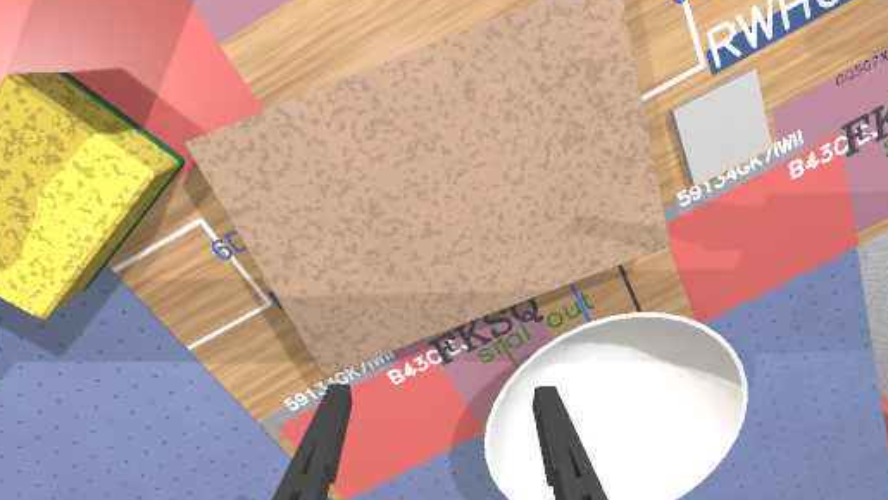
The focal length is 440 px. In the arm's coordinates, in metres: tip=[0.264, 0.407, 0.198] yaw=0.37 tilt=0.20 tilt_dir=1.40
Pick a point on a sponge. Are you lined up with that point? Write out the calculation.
Sponge: at (42, 192)
Going straight down, the gripper lands at: (420, 230)
Gap right in the picture ≈ -0.162 m
Gap up in the picture ≈ 0.025 m
Picture right, in the arm's axes = (cos(yaw), sin(yaw)) = (cos(0.37), sin(0.37)) = (0.932, 0.362)
Picture up, in the arm's axes = (-sin(yaw), cos(yaw)) = (-0.362, 0.932)
Move = gap right × picture right + gap up × picture up = -0.162 × (0.932, 0.362) + 0.025 × (-0.362, 0.932) = (-0.160, -0.035) m
New position = tip + move = (0.264, 0.407) + (-0.160, -0.035) = (0.104, 0.372) m
Distance to move = √((-0.160)² + (-0.035)²) = 0.164 m
Lined up (within 0.02 m)? 0.164 ≥ 0.02, so no
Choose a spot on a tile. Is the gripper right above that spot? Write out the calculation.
Tile: at (721, 128)
Going straight down, the gripper lands at: (420, 230)
Gap right in the picture ≈ 0.164 m
Gap up in the picture ≈ 0.049 m
Picture right, in the arm's axes = (cos(yaw), sin(yaw)) = (cos(0.37), sin(0.37)) = (0.932, 0.362)
Picture up, in the arm's axes = (-sin(yaw), cos(yaw)) = (-0.362, 0.932)
Move = gap right × picture right + gap up × picture up = 0.164 × (0.932, 0.362) + 0.049 × (-0.362, 0.932) = (0.135, 0.105) m
New position = tip + move = (0.264, 0.407) + (0.135, 0.105) = (0.399, 0.512) m
Distance to move = √(0.135² + 0.105²) = 0.171 m
Lined up (within 0.02 m)? 0.171 ≥ 0.02, so no
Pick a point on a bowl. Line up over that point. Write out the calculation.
Bowl: at (623, 411)
Going straight down, the gripper lands at: (420, 230)
Gap right in the picture ≈ 0.139 m
Gap up in the picture ≈ -0.142 m
Picture right, in the arm's axes = (cos(yaw), sin(yaw)) = (cos(0.37), sin(0.37)) = (0.932, 0.362)
Picture up, in the arm's axes = (-sin(yaw), cos(yaw)) = (-0.362, 0.932)
Move = gap right × picture right + gap up × picture up = 0.139 × (0.932, 0.362) + (-0.142) × (-0.362, 0.932) = (0.181, -0.082) m
New position = tip + move = (0.264, 0.407) + (0.181, -0.082) = (0.445, 0.325) m
Distance to move = √(0.181² + (-0.082)²) = 0.199 m
Already lined up (within 0.02 m)? 0.199 ≥ 0.02, so no
